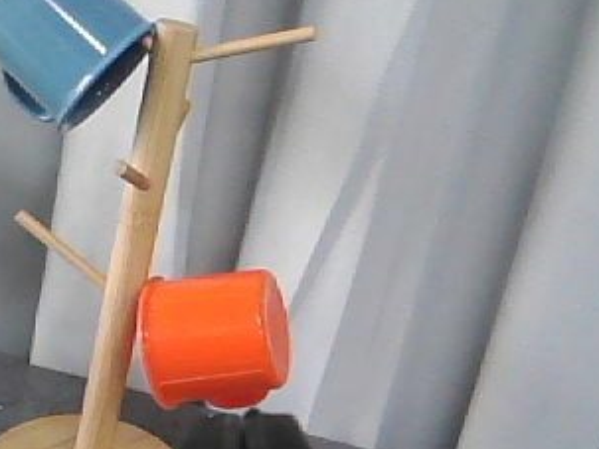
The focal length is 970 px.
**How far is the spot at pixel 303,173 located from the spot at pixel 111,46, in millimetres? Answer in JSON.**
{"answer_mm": 194}

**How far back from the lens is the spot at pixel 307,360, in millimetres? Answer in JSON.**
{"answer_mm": 676}

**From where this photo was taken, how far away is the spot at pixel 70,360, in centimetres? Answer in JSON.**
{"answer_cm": 69.9}

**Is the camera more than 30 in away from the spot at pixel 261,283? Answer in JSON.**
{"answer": false}

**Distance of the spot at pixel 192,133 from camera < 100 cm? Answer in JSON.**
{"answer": true}

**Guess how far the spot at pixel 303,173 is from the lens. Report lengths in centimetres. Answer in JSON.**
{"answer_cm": 62.8}

